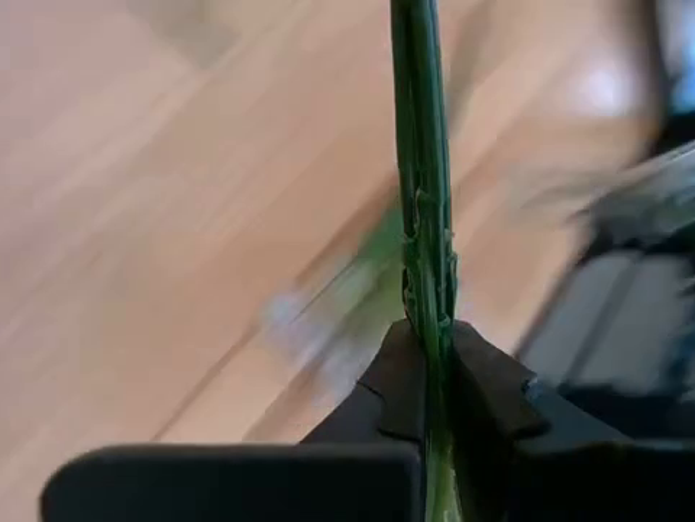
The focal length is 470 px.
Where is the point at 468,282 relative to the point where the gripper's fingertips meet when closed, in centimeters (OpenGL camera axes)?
(8.6, 0.2, -29.1)

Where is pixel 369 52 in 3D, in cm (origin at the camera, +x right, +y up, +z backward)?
(1.5, 13.6, -30.8)

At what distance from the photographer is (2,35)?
201mm

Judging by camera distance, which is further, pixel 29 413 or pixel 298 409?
pixel 298 409

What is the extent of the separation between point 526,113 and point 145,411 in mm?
380

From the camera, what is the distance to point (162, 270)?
0.820ft

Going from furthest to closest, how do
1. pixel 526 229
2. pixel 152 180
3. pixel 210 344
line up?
pixel 526 229 → pixel 210 344 → pixel 152 180

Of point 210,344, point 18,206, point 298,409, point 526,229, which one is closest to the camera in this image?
point 18,206

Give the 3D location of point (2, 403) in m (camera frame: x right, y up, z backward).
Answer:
(-0.152, -0.063, -0.217)

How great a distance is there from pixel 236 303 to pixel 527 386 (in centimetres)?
22.6

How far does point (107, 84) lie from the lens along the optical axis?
22.4 centimetres

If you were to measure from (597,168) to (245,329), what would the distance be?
0.44m

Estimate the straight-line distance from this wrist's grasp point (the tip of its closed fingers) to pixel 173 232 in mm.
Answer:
182

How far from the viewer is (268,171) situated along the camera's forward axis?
27.7 centimetres

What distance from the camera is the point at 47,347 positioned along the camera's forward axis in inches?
8.82

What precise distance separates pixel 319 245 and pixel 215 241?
0.223ft

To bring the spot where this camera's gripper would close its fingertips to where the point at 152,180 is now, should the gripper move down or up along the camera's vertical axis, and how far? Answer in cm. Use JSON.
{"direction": "up", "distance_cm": 6.0}

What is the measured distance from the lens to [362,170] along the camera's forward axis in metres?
0.32

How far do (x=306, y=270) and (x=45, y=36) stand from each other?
170 mm

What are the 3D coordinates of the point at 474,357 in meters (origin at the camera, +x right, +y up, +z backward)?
(0.022, -0.017, -0.080)

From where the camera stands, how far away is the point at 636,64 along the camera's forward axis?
1.755 feet

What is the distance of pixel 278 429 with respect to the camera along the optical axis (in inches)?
12.02

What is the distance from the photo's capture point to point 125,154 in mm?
232

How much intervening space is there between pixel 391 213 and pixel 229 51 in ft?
0.48

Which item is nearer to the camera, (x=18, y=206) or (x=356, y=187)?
(x=18, y=206)

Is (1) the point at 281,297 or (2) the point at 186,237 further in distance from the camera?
(1) the point at 281,297

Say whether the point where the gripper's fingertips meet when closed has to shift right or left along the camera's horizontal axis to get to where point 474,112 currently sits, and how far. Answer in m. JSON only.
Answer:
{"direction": "right", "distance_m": 0.084}
